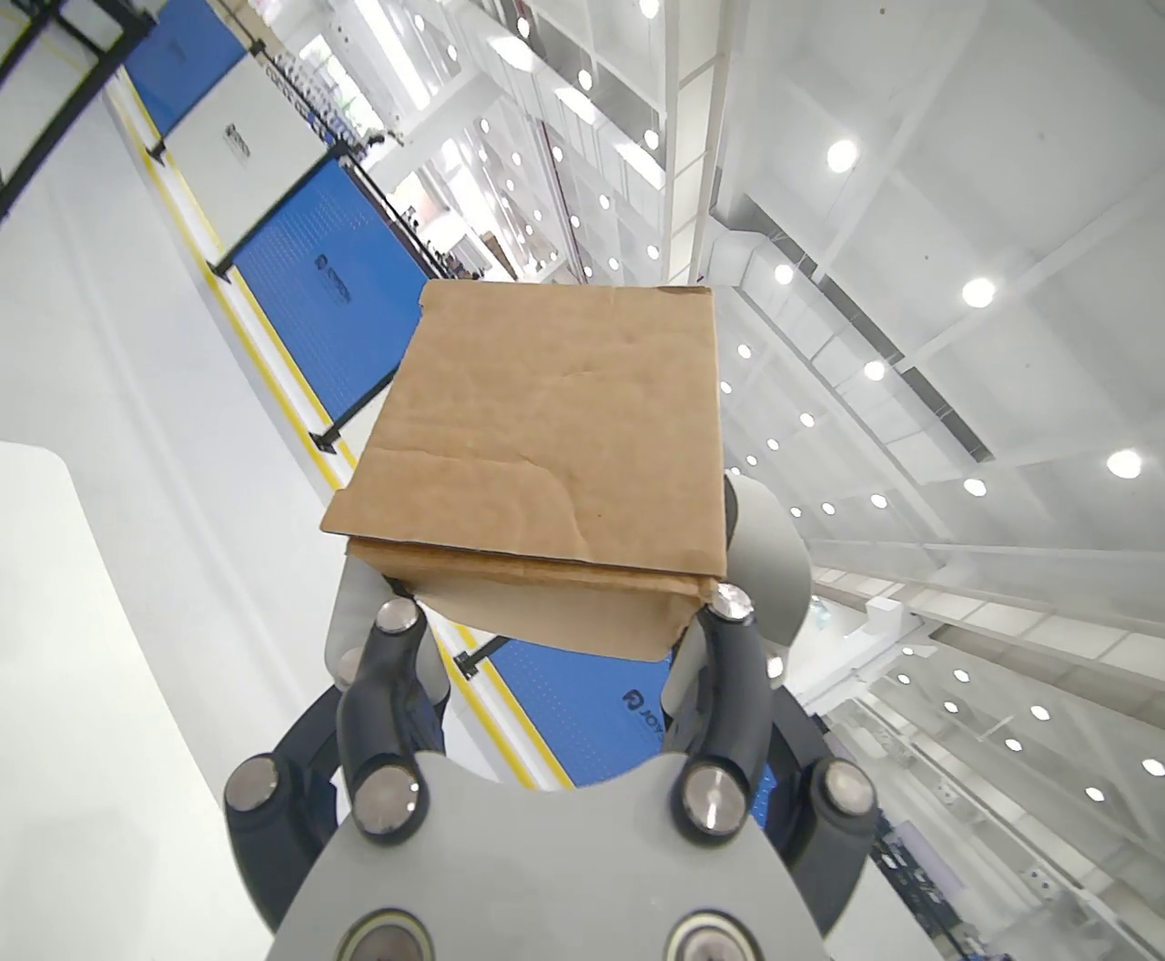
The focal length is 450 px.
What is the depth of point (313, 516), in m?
1.61
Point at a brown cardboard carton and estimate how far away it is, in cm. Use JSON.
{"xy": [540, 475], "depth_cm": 9.1}
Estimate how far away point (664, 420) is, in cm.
9.7
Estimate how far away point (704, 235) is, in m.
4.09
